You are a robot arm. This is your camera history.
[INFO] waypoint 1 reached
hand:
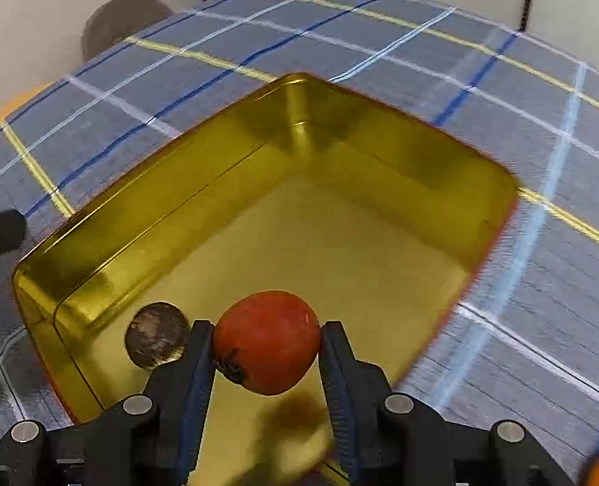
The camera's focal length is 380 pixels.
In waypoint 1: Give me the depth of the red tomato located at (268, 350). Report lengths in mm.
It's 103 mm away.
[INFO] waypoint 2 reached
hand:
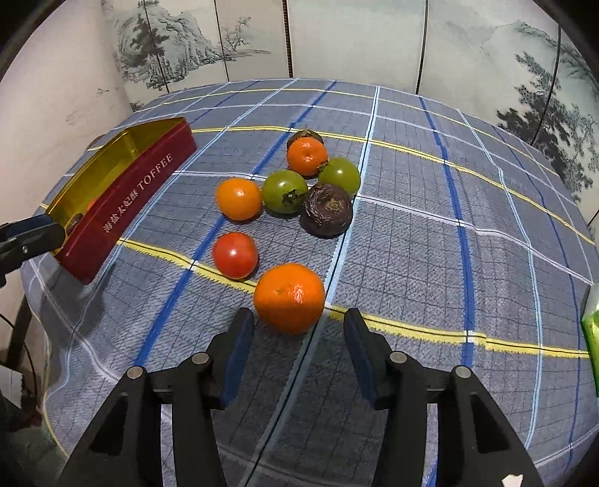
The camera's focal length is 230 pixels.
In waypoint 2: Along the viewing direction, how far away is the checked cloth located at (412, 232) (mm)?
The depth is 171 mm.
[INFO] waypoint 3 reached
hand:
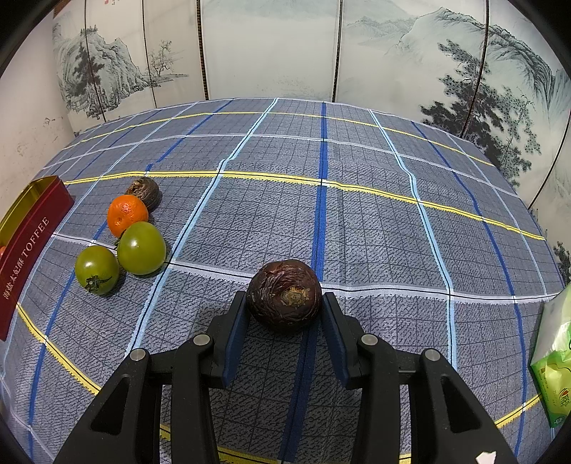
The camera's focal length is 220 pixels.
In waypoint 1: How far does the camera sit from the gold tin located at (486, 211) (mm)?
Its depth is about 217 mm.
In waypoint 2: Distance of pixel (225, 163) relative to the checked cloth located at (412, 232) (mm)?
About 210 mm, straight-line.
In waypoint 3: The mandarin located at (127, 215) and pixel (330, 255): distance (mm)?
About 156 mm, straight-line.
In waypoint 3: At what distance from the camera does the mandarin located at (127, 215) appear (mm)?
Estimated at 138 mm.
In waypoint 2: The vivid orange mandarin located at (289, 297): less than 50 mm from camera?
No.
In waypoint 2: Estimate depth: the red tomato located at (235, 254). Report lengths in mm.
That's 141 mm.
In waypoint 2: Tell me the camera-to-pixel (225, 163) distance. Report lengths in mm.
Pixel (225, 163) sits about 243 mm away.
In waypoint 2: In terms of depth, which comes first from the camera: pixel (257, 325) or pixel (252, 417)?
The nearer one is pixel (252, 417).
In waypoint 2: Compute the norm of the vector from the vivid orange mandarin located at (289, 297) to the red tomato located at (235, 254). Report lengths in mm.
About 49 mm apart.
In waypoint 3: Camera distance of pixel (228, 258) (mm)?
The depth is 146 mm.
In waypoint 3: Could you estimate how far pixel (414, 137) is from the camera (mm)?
Around 311 mm.
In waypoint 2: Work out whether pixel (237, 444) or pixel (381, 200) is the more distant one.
pixel (381, 200)
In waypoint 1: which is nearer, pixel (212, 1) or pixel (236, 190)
I'd say pixel (236, 190).
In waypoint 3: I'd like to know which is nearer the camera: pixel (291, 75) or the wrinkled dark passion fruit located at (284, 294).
the wrinkled dark passion fruit located at (284, 294)
